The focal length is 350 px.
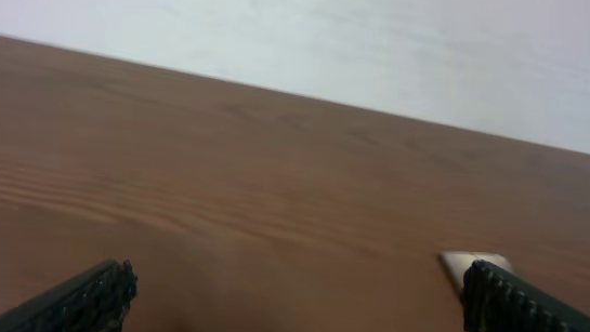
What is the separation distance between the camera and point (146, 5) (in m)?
0.515

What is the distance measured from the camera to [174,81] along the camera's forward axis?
1.775 ft

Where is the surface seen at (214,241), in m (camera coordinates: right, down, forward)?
(-0.070, 0.066, 0.311)

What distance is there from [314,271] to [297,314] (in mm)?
45

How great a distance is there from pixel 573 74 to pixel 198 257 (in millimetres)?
704

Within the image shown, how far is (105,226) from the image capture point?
0.297 m

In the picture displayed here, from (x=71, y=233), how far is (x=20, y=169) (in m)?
0.100

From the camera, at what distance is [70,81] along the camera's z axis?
0.474 meters

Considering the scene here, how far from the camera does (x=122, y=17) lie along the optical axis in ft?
1.723

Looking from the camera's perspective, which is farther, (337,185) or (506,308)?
(337,185)

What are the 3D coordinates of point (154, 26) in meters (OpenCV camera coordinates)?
(-0.215, -0.213, 0.530)

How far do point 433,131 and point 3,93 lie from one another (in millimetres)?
624

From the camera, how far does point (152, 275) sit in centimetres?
27.1

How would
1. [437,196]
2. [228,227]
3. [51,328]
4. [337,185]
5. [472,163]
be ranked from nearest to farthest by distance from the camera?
[51,328], [228,227], [337,185], [437,196], [472,163]

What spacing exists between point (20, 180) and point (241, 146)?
0.222 meters

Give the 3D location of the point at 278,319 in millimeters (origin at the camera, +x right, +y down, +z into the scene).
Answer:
(-12, 115, 267)

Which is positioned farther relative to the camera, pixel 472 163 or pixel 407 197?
pixel 472 163

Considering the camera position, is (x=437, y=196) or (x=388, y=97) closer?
(x=437, y=196)

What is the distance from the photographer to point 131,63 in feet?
1.840

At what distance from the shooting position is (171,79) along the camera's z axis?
0.545m

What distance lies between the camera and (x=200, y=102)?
1.666ft

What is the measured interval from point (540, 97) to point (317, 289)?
598 mm

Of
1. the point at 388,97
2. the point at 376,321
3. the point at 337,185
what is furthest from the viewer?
the point at 388,97
